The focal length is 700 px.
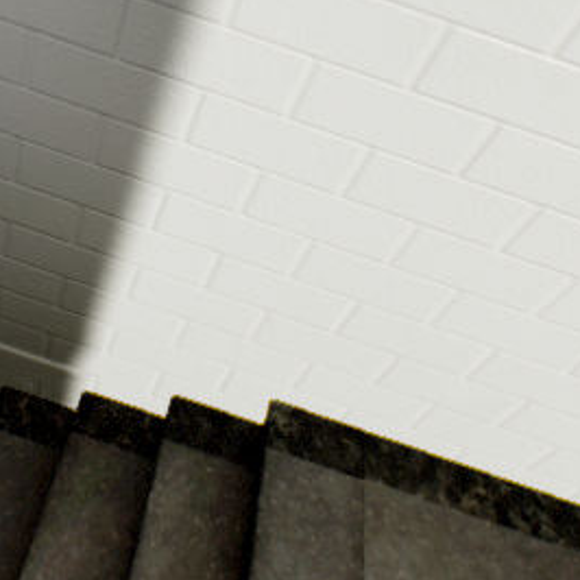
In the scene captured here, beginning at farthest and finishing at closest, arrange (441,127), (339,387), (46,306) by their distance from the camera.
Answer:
(339,387), (46,306), (441,127)

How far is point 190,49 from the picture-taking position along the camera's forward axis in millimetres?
1426

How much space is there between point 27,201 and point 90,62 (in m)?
0.53

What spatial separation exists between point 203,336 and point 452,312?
73 cm

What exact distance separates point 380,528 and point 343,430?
0.31 metres

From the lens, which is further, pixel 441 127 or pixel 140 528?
pixel 140 528

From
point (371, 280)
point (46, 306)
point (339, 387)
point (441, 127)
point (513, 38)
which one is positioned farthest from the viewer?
point (339, 387)

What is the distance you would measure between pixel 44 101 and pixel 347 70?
712mm

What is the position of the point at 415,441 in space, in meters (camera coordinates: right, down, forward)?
(0.38, 0.47, 2.53)

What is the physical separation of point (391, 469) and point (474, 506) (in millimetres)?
281

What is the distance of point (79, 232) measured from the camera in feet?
6.25

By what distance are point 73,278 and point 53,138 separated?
1.80 feet

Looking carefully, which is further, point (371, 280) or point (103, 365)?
point (103, 365)

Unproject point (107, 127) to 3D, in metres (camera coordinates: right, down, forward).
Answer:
(-0.44, -0.40, 1.61)

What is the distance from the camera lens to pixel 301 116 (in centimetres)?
154

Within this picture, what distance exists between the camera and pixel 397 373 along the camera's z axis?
88.6 inches

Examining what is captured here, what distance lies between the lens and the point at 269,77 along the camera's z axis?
1470 millimetres

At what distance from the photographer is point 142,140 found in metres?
1.63

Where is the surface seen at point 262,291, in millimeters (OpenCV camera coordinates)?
(-87, -8, 2021)

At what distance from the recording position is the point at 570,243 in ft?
5.82

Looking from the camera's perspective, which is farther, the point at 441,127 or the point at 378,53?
the point at 441,127

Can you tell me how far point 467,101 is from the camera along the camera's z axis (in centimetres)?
149

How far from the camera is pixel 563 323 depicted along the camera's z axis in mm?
1995
